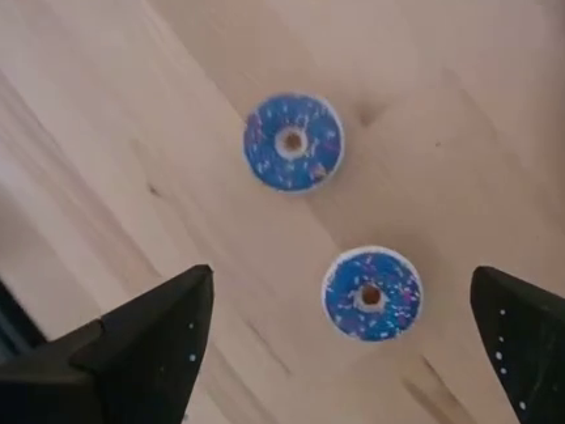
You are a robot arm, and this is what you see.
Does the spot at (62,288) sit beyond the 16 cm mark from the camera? yes
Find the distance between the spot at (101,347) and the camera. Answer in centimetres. 6.4 cm
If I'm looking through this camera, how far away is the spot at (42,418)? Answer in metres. 0.048 m
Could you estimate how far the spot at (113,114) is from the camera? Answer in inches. 9.2 in
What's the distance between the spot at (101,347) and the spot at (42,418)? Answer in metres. 0.016 m
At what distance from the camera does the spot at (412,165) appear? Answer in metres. 0.200 m
